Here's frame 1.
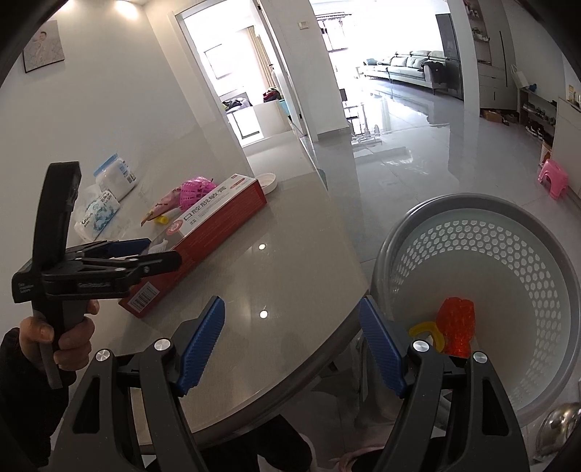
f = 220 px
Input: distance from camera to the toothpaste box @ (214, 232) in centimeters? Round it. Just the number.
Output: 23
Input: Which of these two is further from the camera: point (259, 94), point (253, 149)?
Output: point (259, 94)
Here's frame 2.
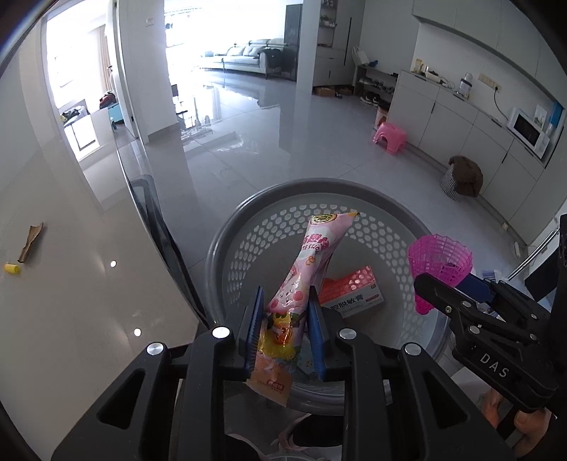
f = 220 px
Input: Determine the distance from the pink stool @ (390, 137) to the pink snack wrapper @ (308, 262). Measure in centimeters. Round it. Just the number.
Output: 216
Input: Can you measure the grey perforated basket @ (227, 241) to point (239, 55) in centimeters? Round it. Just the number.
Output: 541
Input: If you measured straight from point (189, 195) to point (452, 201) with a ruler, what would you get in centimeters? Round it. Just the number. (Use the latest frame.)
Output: 207
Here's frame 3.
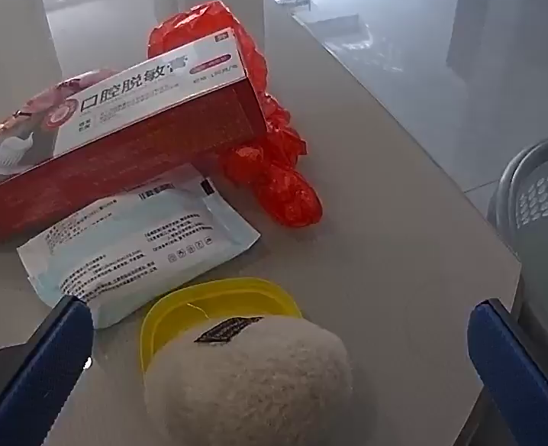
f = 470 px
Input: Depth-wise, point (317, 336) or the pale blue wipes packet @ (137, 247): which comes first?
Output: point (317, 336)
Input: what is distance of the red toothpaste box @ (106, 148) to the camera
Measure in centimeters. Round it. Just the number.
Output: 22
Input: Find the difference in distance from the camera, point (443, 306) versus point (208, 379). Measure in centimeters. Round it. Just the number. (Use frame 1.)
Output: 17
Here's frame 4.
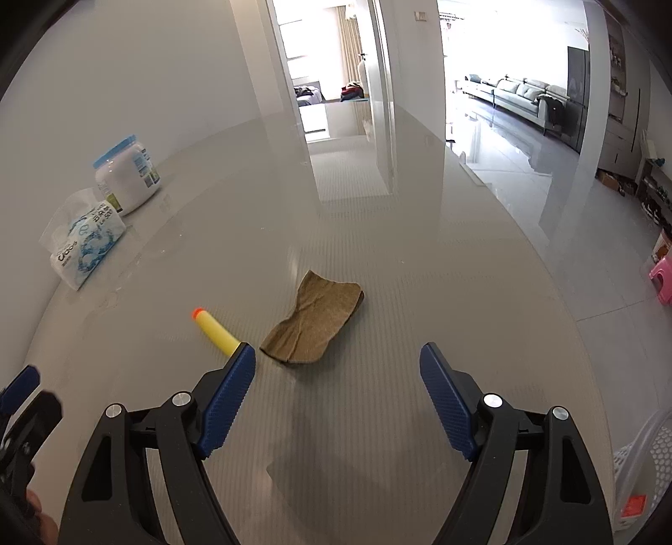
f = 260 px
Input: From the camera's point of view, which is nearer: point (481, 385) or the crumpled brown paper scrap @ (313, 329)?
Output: point (481, 385)
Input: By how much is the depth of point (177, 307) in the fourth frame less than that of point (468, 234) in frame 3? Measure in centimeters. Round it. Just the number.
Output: 5
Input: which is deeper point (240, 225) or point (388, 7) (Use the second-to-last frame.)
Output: point (388, 7)
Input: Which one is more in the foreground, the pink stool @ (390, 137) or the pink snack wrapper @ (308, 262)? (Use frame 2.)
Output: pink snack wrapper
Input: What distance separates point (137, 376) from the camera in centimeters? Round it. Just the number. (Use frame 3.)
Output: 20
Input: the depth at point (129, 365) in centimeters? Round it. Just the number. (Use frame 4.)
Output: 17
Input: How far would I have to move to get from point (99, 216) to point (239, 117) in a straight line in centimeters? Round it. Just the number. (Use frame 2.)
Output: 236
